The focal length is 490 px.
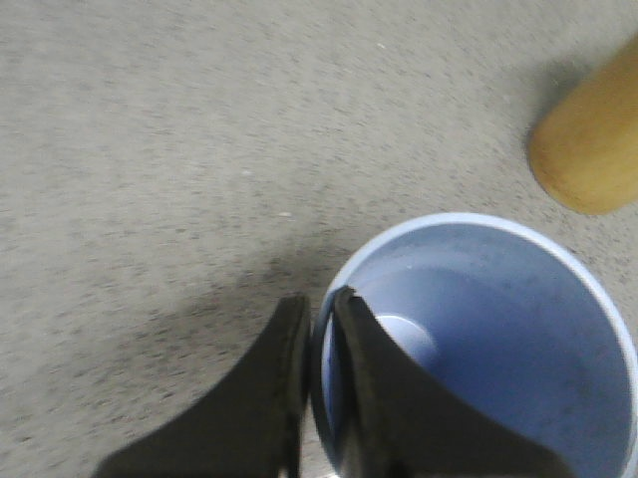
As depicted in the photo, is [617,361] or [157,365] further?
[157,365]

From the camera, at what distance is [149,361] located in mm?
253

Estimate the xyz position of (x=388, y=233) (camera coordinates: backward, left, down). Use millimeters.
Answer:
(-131, -18, 4)

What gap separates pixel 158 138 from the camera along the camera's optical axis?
0.978 feet

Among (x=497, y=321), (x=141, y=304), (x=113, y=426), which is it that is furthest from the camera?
(x=141, y=304)

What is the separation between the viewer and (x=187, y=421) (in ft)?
0.22

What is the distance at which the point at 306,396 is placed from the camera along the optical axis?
104 millimetres

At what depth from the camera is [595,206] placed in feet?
0.99

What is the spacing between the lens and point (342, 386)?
0.10 m

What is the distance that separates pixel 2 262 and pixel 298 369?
233 mm

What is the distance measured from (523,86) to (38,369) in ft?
1.15

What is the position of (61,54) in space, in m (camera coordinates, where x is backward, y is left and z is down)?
(-0.310, 0.162, -0.102)

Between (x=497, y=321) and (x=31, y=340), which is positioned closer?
(x=497, y=321)

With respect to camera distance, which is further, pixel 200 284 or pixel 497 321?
pixel 200 284

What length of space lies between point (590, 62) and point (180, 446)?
1.336ft

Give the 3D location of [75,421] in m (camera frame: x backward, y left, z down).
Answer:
(-0.239, 0.119, 0.099)

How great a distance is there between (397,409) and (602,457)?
0.266 ft

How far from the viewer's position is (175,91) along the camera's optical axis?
0.31m

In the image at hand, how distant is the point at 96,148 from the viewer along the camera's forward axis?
0.952 ft

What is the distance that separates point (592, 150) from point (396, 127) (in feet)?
0.38

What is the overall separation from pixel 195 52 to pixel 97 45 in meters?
0.06

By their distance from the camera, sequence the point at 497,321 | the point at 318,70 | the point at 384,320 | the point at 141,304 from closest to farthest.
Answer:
the point at 497,321 < the point at 384,320 < the point at 141,304 < the point at 318,70

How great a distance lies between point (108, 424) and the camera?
241 mm
